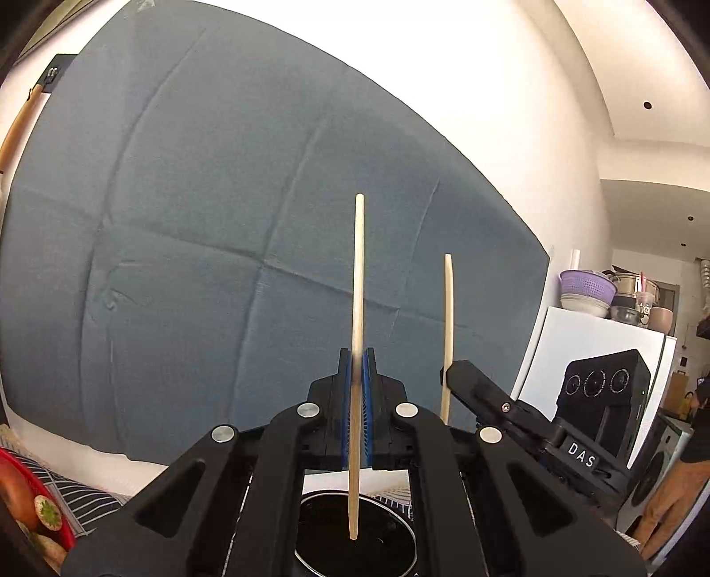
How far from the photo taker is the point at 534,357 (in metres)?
0.745

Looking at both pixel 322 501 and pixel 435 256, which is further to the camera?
pixel 435 256

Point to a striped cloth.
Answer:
[96, 499]

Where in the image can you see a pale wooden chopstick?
(358,275)

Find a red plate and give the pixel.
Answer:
(59,511)

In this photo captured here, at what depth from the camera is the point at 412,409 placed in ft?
0.253

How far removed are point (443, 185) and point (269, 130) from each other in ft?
0.920

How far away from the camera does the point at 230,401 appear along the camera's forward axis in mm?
284

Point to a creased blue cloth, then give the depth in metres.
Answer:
(249, 231), 0.269 metres

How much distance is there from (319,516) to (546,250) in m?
0.860

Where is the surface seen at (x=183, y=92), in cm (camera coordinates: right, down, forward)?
(-18.8, -21.5, 19.7)

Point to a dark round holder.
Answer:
(384, 543)

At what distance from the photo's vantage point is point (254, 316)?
0.286 metres

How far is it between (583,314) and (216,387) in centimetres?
95.9

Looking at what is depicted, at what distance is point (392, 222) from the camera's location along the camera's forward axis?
0.364m

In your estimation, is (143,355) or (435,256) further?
(435,256)

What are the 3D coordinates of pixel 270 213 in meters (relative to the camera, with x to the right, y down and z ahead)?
(-0.090, -0.081, 0.279)

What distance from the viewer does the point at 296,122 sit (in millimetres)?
273

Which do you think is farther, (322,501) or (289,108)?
(289,108)

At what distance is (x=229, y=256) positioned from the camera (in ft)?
0.860

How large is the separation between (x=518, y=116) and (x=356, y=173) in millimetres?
560

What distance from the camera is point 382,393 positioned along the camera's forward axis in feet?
0.282
